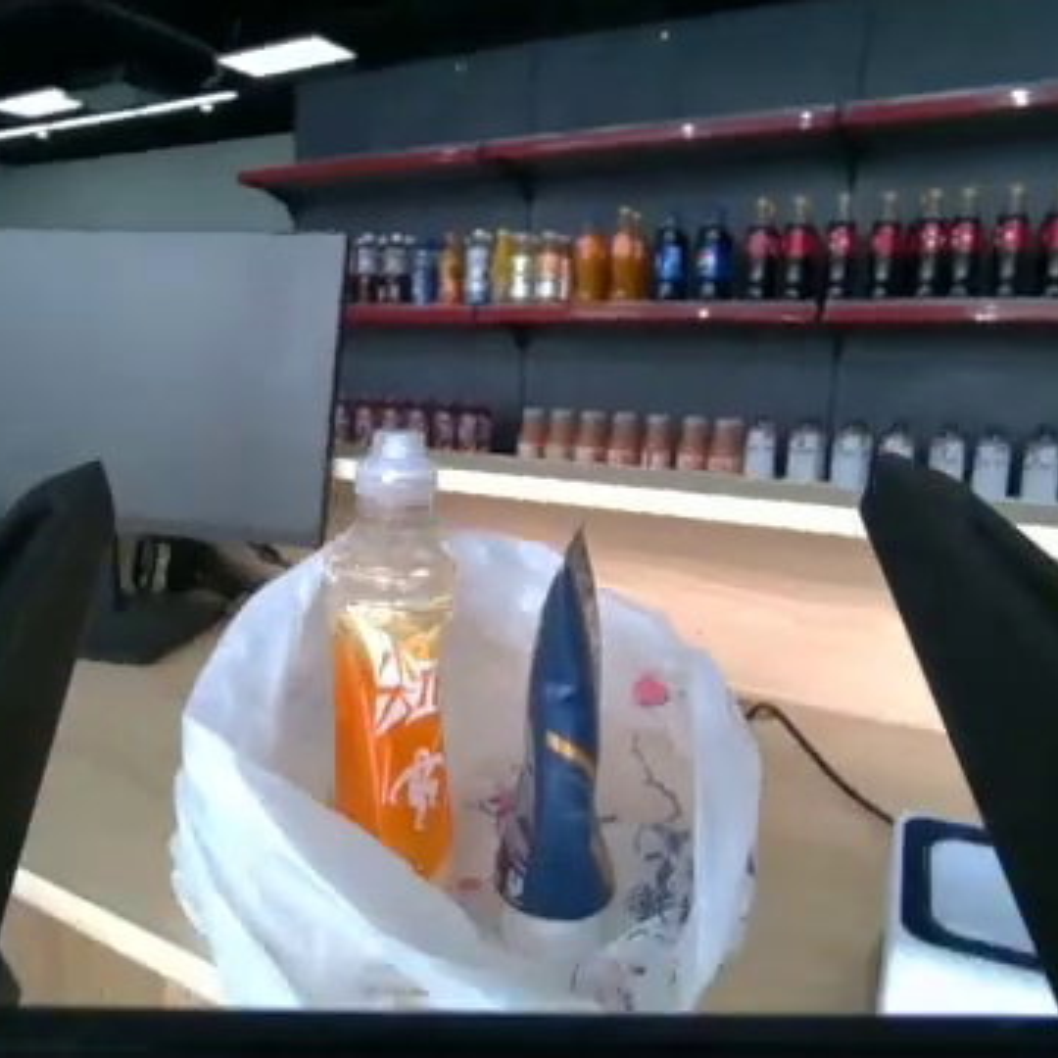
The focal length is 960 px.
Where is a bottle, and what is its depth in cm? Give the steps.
Position in the image: (386, 559)
Opposite edges: (333, 656), (439, 656)
Span in the image = 439 - 333 = 106 px
True span ~ 5.0 cm
Depth = focal length * true span / span in the image = 960 * 5.0 / 106 = 45.3 cm
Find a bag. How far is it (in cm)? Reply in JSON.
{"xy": [321, 921], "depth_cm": 34.2}
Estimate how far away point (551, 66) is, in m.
2.332
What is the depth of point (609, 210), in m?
2.210
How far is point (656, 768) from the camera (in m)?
0.538
